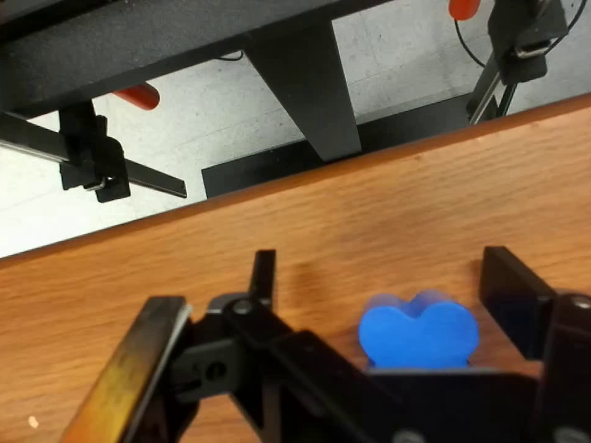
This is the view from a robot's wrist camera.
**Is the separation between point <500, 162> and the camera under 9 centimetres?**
no

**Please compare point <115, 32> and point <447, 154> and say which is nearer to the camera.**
point <447, 154>

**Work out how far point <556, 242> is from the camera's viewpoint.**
about 18.2 centimetres

